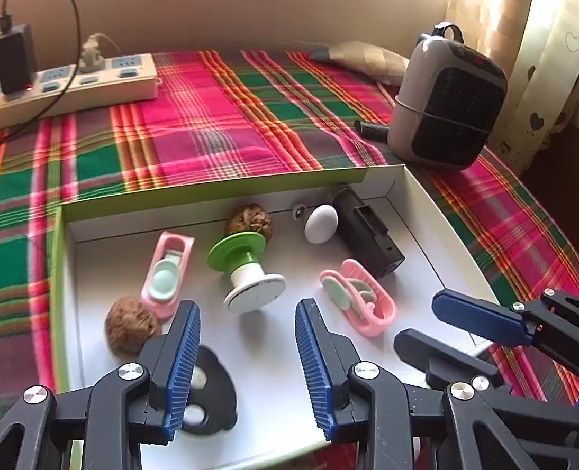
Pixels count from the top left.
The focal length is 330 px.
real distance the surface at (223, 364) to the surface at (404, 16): 63.3 cm.
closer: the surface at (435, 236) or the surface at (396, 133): The surface at (435, 236).
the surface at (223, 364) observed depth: 15.0 cm.
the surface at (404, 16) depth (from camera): 48.6 cm.
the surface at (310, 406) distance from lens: 14.7 cm.
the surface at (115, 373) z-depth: 7.1 cm.
